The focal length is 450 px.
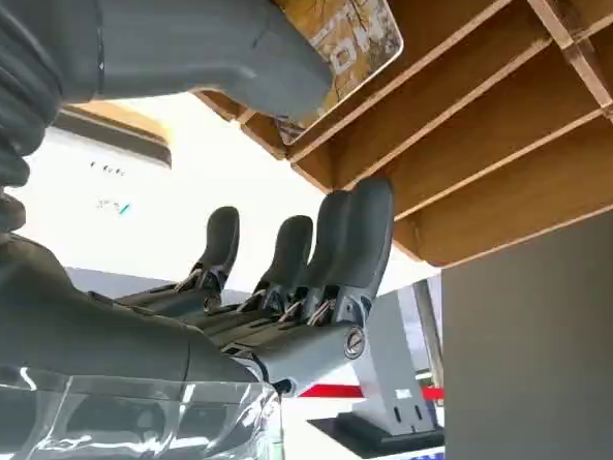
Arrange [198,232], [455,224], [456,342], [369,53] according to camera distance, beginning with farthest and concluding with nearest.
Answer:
[198,232], [456,342], [455,224], [369,53]

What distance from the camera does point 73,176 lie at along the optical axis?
12.32 inches

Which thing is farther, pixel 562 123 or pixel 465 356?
pixel 465 356

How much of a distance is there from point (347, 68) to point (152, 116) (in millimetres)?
211

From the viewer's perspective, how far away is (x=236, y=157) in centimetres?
35.5

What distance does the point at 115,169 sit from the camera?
12.11 inches

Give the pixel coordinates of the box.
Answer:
[530, 134]

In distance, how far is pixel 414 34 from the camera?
143mm

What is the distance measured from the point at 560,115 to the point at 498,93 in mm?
29

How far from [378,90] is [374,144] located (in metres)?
0.03

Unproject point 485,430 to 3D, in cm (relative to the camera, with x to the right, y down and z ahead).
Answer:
(10.1, 11.3, 24.6)

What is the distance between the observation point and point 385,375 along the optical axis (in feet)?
4.64

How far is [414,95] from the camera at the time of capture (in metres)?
0.17

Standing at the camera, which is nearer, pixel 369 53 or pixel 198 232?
pixel 369 53

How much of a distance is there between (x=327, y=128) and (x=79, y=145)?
0.628ft

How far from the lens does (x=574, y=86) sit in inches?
5.70

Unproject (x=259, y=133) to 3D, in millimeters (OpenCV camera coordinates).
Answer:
(-18, -38, 176)

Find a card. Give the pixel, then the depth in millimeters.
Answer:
[350, 29], 128 millimeters

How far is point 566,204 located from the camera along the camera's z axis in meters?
0.16
